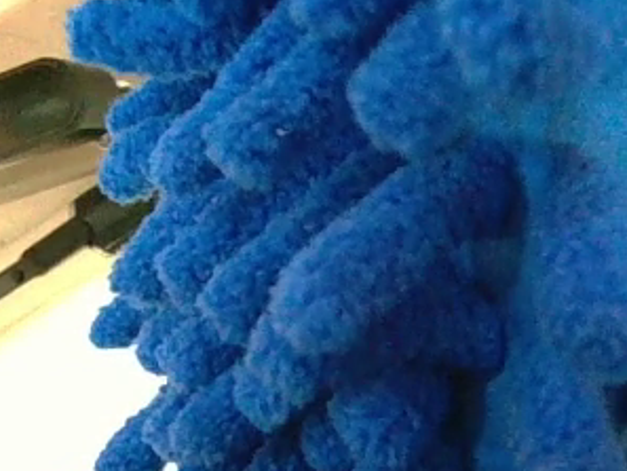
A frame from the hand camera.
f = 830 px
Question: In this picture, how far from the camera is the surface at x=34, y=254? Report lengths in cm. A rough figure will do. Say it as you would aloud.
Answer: thirty-six centimetres

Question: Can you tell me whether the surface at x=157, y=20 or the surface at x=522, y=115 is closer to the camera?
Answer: the surface at x=522, y=115

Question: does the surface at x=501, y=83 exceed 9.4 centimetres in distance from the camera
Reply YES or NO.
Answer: NO

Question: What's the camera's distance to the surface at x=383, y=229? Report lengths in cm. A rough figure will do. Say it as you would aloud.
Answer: seven centimetres

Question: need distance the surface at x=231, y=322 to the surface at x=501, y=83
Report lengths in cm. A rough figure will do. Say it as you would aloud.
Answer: three centimetres

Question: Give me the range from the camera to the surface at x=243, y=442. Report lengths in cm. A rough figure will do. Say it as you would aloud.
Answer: nine centimetres

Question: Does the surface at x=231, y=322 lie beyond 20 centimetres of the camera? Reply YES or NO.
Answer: NO

